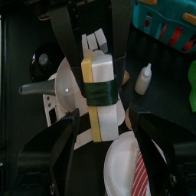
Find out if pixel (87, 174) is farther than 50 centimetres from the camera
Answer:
no
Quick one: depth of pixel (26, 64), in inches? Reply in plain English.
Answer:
Relative to the camera, pixel (26, 64) sits at a depth of 14.6 inches.
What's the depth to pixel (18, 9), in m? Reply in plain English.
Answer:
Pixel (18, 9) appears at a camera distance of 0.434 metres.
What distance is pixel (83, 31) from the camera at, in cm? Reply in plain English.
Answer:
The range from the camera to pixel (83, 31) is 37.8 centimetres.
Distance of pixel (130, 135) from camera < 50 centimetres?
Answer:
yes
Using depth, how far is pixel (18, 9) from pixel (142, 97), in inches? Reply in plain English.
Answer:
Going straight from pixel (18, 9) to pixel (142, 97) covers 19.1 inches.
